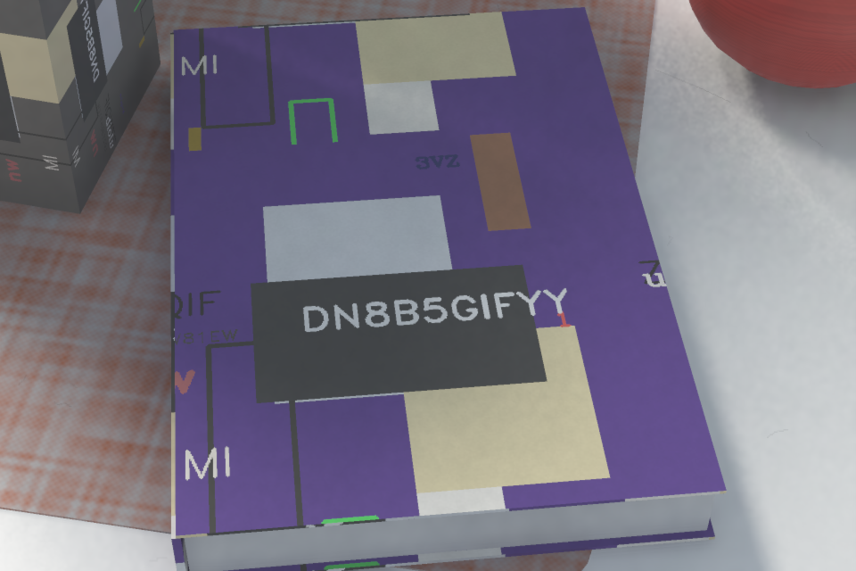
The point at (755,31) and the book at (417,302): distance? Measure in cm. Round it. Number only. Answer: 13
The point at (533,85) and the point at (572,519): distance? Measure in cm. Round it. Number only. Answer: 14
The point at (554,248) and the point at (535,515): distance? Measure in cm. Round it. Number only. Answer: 8
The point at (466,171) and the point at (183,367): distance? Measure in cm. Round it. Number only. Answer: 10
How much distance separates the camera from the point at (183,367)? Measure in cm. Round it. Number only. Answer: 38
